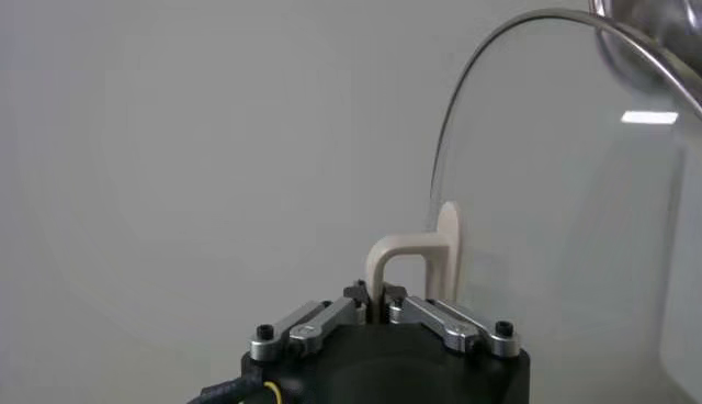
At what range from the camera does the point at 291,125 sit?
23.58 inches

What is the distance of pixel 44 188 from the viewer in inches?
28.18

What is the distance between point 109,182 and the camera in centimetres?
68.4

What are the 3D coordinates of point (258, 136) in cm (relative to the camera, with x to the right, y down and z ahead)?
(-16.4, -11.7, 61.3)

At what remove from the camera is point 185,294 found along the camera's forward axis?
710 mm

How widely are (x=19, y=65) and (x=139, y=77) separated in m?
0.251

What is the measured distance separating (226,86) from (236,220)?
0.233 m

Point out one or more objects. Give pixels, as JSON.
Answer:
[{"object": "handle", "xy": [412, 243]}, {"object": "lid", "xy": [572, 221]}]

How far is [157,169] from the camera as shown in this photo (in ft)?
2.163

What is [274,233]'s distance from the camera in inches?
25.54

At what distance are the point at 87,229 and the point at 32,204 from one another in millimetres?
134

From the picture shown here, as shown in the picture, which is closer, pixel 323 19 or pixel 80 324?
pixel 323 19

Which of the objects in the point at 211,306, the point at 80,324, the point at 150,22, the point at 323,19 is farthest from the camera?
the point at 80,324

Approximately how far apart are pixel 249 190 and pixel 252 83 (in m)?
0.180

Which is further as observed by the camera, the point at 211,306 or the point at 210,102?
the point at 211,306

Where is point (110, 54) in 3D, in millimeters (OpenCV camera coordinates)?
(-428, -264, 625)

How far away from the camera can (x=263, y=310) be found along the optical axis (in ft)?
2.264

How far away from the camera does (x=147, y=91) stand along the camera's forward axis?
2.062 feet
